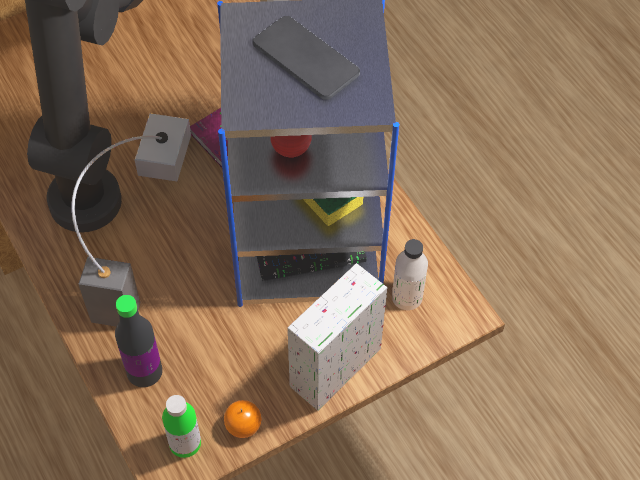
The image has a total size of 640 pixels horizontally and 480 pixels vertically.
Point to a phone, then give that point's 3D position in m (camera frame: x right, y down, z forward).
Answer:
(306,57), at (-0.019, -0.262, 1.671)

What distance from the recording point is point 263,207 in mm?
1921

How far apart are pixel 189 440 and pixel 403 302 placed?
0.440m

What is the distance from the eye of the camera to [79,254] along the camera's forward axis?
6.806 ft

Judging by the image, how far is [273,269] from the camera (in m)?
2.026

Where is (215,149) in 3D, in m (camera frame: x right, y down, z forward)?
(-0.195, -0.169, 2.175)

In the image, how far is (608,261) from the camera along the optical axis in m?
3.069

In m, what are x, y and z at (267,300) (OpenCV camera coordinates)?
(-0.091, 0.105, 2.013)

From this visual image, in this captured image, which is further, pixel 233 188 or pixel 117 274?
pixel 117 274

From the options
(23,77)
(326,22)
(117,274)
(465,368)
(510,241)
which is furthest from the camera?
(510,241)

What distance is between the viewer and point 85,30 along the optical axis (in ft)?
6.238

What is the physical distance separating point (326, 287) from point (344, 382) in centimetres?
18.1

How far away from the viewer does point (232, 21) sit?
171.8 cm

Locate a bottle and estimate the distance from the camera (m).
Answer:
(410, 276), 1.920 m

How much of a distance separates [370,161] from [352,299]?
213 mm

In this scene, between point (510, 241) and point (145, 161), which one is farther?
point (510, 241)

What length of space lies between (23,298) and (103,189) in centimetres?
100.3

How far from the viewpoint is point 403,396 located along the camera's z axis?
285.8 centimetres

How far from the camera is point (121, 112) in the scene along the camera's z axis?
2247mm
